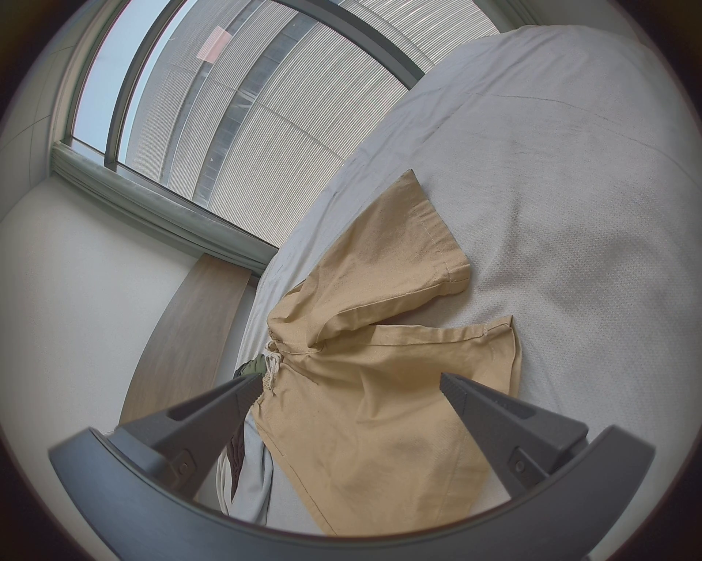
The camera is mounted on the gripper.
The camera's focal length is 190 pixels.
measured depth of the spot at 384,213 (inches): 10.2
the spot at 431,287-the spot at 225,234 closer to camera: spot at 431,287
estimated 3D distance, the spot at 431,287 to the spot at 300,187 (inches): 43.7
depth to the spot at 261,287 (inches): 42.9
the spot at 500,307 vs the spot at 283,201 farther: spot at 283,201
